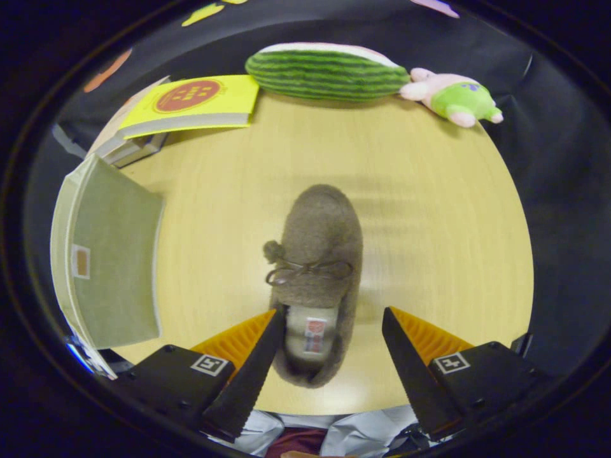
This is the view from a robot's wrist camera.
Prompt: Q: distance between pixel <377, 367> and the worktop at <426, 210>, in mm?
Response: 266 mm or so.

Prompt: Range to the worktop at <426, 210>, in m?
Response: Somewhere near 0.255 m.

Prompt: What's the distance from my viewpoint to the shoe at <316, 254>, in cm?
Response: Roughly 16.5 cm.

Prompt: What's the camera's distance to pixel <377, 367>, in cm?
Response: Pixel <377, 367> sits about 21.2 cm away.

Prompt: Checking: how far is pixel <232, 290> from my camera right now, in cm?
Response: 25.9 cm or so.

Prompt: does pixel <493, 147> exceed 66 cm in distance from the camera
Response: no

